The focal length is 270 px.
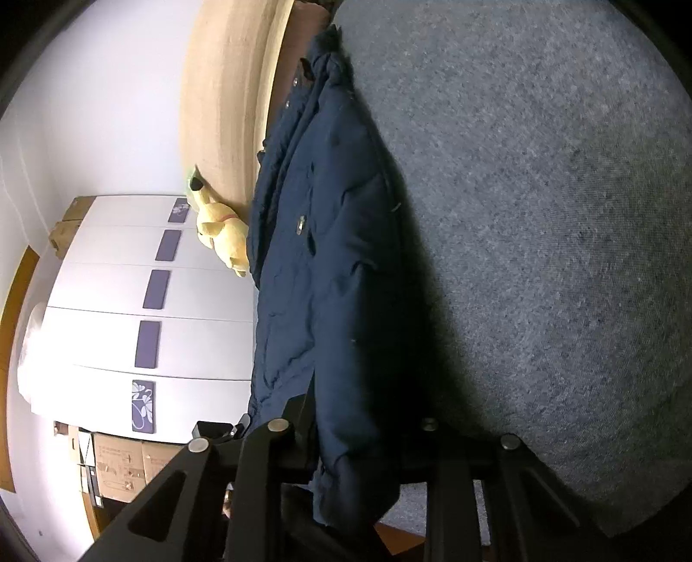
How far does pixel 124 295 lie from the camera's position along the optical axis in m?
1.406

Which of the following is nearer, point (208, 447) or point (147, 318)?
point (208, 447)

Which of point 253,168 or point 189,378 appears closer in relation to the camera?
point 253,168

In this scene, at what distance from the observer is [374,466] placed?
6.6 cm

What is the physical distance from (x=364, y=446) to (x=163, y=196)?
2692 mm

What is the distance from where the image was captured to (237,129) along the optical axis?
2.007ft

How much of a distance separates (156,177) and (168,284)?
1033 mm

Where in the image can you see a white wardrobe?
(87, 281)

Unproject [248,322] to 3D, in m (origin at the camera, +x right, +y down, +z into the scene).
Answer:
(-0.720, 0.118, 1.801)

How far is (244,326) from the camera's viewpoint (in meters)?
1.772

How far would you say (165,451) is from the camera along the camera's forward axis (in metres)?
1.095

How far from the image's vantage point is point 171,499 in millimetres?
43

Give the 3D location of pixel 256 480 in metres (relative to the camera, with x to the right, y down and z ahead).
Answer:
(-0.023, 0.042, 0.052)

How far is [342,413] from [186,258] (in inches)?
83.95

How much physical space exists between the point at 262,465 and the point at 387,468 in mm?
35

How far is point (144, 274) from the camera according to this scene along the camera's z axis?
154.1 cm

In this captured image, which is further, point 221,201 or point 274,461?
point 221,201

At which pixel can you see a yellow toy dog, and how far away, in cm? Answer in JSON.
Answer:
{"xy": [221, 234], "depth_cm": 80.5}

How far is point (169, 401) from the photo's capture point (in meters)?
1.303
